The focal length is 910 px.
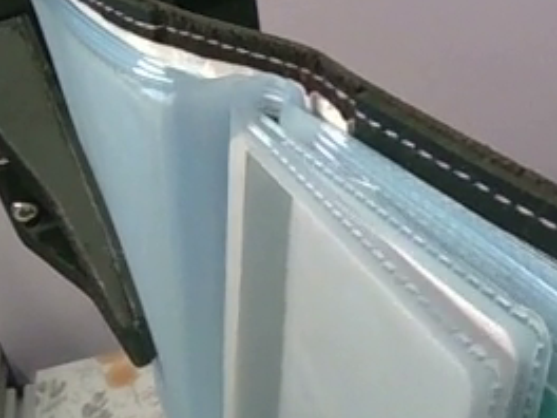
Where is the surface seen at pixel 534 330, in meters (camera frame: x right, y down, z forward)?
(0.025, 0.012, 0.090)

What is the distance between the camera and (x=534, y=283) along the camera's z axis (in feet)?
0.305

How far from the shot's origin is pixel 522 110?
831 mm

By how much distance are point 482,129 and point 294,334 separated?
740 mm

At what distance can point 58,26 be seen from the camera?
16.7 centimetres

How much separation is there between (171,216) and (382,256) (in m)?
0.048

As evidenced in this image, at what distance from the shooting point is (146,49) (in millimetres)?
139

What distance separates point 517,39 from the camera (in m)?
0.792

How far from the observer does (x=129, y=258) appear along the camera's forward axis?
17.4 centimetres

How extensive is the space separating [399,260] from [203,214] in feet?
0.152

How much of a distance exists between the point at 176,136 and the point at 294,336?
3.4 cm

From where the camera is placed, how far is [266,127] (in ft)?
0.400

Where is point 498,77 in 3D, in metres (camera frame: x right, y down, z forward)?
(0.196, -0.118, 0.807)

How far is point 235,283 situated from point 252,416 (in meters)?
0.024

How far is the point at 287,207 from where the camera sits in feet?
0.378

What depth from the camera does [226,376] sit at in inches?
5.81

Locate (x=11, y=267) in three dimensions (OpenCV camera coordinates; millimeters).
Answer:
(-238, 51, 804)
